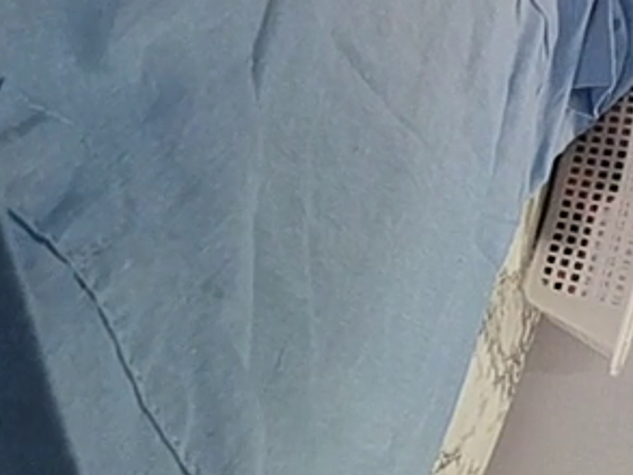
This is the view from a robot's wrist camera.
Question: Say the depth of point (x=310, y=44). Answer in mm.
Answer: 241 mm.

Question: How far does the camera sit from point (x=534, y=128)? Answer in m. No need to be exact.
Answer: 0.51 m.

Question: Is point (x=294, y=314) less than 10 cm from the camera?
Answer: Nope.

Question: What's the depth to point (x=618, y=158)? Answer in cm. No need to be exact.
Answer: 61 cm.

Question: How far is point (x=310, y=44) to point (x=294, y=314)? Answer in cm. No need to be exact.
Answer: 10 cm.

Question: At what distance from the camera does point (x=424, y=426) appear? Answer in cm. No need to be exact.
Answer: 46 cm.

